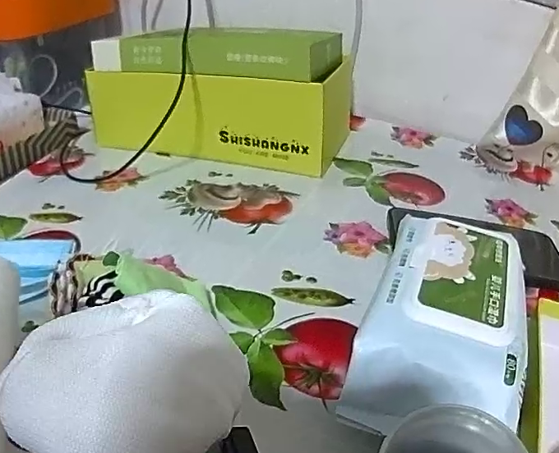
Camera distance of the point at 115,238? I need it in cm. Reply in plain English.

Seen from the camera, the point at 115,238 lies at a depth of 39.8 cm.

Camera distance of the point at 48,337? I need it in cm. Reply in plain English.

Seen from the camera, the point at 48,337 lies at a depth of 10.6 cm.

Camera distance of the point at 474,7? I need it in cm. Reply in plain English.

Seen from the camera, the point at 474,7 lies at a depth of 51.7 cm.

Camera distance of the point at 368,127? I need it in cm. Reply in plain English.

Seen from the camera, the point at 368,127 lies at a depth of 62.5 cm.

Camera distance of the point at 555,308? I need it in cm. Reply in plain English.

Seen from the camera, the point at 555,308 lies at a depth of 30.2 cm.

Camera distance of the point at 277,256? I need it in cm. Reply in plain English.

Seen from the camera, the point at 277,256 lies at a depth of 38.3 cm.

